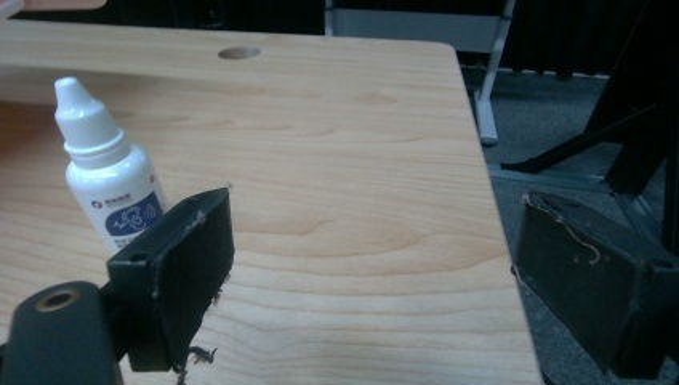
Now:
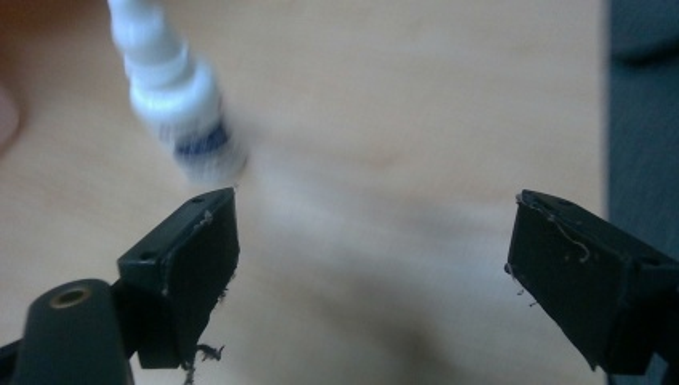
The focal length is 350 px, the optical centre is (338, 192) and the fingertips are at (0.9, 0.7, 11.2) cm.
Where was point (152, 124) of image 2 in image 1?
[85, 202]
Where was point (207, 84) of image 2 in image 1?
[140, 163]
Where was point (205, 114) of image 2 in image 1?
[137, 190]
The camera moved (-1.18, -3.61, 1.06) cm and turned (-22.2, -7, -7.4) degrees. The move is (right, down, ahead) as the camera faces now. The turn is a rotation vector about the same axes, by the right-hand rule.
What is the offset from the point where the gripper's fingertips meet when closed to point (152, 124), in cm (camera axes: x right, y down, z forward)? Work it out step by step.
Same point in image 1: (85, 202)
Lens distortion: small
With the camera's turn undone = (85, 202) rotated by (22.2, 7, 7.4) degrees = (138, 34)
Disparity in y = 34 − 124 = -90 px
Pixels from centre = 34 − 192 = -158 px
Depth = (focal length × move down − pixels from centre × move ahead) ÷ disparity = (350 × (-3.61) − (-158) × 1.06) ÷ (-90) = (-1263.5 − (-167.48)) ÷ (-90) = -1096.02 ÷ (-90) = 12.2 cm
Right of the camera = (x − centre x) × depth ÷ focal length = (152 − 338) × 12.2 ÷ 350 = -6.5 cm
Down from the camera = (y − centre y) × depth ÷ focal length = (124 − 192) × 12.2 ÷ 350 = -2.4 cm
From the fingertips = (right, down, depth) − fingertips = (-6.5, -2.4, 12.2) − (0.9, 0.7, 11.2) = (-7.4, -3.1, 1.0) cm
Is that point where the fingertips would close? no
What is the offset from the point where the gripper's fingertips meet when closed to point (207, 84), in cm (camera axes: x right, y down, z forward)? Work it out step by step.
Same point in image 1: (140, 163)
Lens distortion: small
With the camera's turn undone = (140, 163) rotated by (22.2, 7, 7.4) degrees = (187, -5)
Disparity in y = -5 − 84 = -89 px
Pixels from centre = -5 − 192 = -197 px
Depth = (focal length × move down − pixels from centre × move ahead) ÷ disparity = (350 × (-3.61) − (-197) × 1.06) ÷ (-89) = (-1263.5 − (-208.82)) ÷ (-89) = -1054.68 ÷ (-89) = 11.9 cm
Right of the camera = (x − centre x) × depth ÷ focal length = (207 − 338) × 11.9 ÷ 350 = -4.5 cm
Down from the camera = (y − centre y) × depth ÷ focal length = (84 − 192) × 11.9 ÷ 350 = -3.7 cm
From the fingertips = (right, down, depth) − fingertips = (-4.5, -3.7, 11.9) − (0.9, 0.7, 11.2) = (-5.4, -4.4, 0.7) cm
Is that point where the fingertips would close? no
